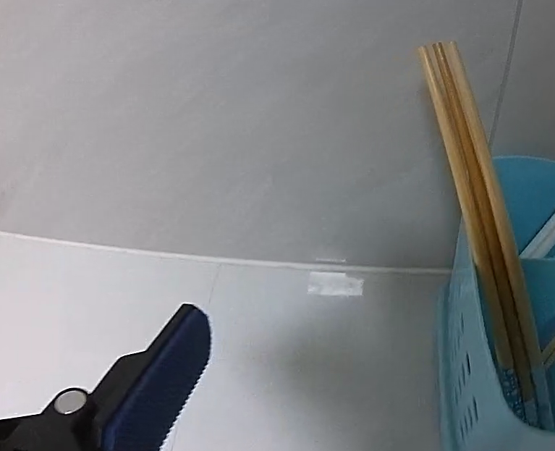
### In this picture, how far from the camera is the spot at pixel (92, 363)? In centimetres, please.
Roughly 30.3 centimetres

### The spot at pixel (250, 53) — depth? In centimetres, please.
Roughly 21.6 centimetres

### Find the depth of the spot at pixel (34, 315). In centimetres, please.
Roughly 33.7 centimetres

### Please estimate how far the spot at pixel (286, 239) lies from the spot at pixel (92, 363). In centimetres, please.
Roughly 17.6 centimetres

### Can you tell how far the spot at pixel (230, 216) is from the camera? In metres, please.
Roughly 0.312 metres

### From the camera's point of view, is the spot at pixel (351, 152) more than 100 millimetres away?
Yes

